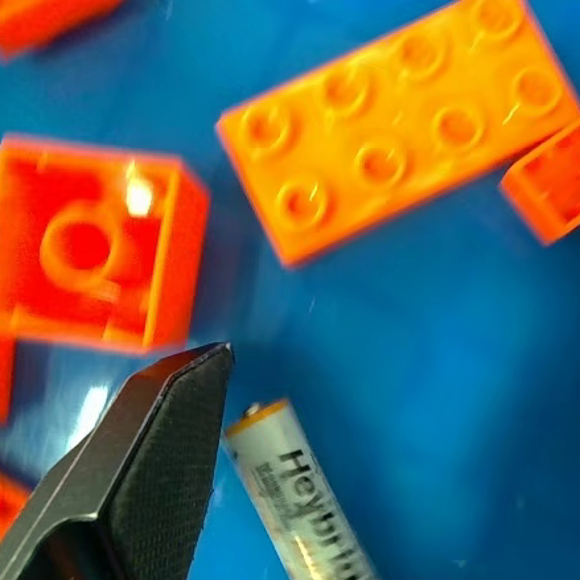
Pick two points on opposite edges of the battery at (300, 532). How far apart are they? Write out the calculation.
True size: about 1.4 cm
Endpoints: (275, 546), (341, 511)
Size in pixels = sqrt((341 - 275)^2 + (546 - 511)^2) = 75 px
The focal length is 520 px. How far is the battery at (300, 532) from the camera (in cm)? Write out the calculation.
Depth = focal length * true size / size in pixels = 520 * 1.4 / 75 = 9.7 cm
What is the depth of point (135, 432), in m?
0.066
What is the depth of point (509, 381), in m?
0.105
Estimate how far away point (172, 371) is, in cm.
7.8
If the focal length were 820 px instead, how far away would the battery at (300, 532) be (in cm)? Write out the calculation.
Depth = focal length * true size / size in pixels = 820 * 1.4 / 75 = 15.3 cm
